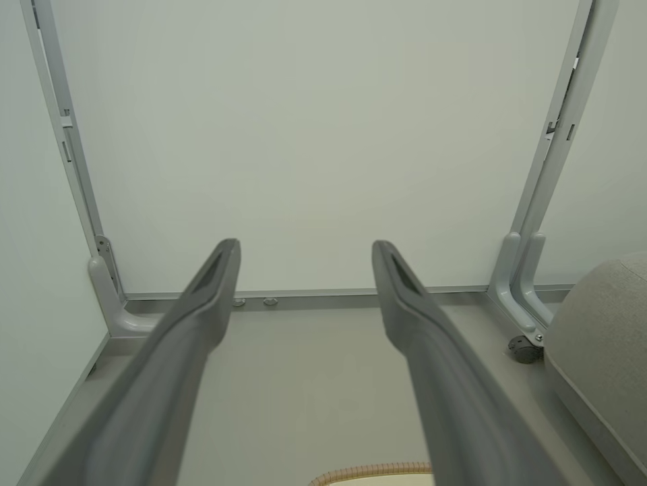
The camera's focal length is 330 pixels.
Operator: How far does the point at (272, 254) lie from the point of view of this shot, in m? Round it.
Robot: It's about 0.74 m away.
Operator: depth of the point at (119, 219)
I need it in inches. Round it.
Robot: 25 in or so.
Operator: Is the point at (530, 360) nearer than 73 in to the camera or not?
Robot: yes
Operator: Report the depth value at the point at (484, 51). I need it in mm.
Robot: Somewhere near 607 mm.
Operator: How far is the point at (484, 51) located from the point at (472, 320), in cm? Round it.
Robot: About 60 cm apart.
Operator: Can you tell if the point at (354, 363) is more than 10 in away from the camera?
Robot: yes
